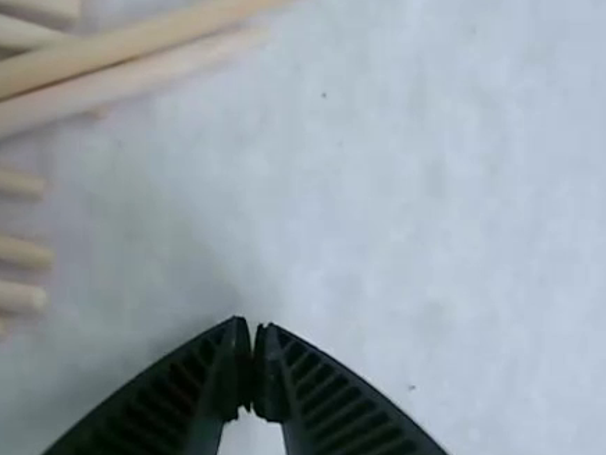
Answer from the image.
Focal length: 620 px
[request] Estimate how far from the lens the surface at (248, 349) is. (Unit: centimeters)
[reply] 12.6 centimeters
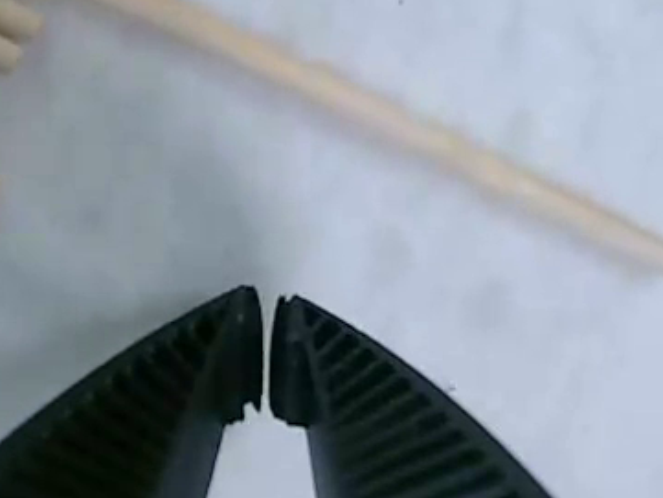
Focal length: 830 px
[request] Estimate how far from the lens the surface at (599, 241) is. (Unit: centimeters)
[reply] 17.0 centimeters
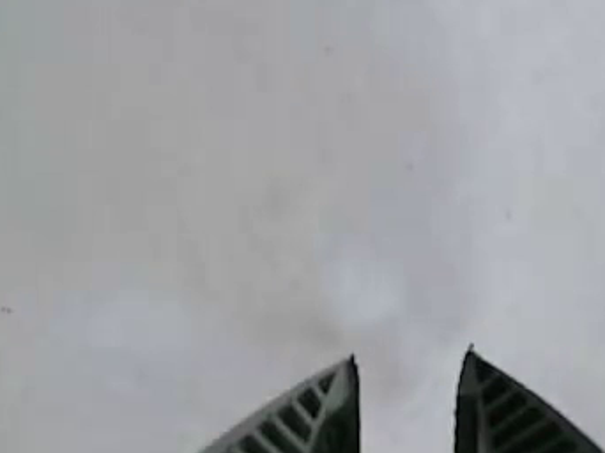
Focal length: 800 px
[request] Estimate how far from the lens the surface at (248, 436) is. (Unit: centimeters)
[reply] 10.8 centimeters
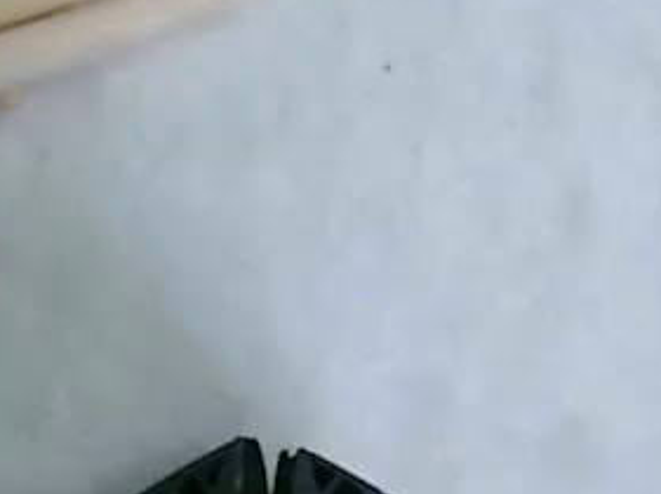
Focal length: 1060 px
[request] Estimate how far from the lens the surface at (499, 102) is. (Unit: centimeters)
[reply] 15.4 centimeters
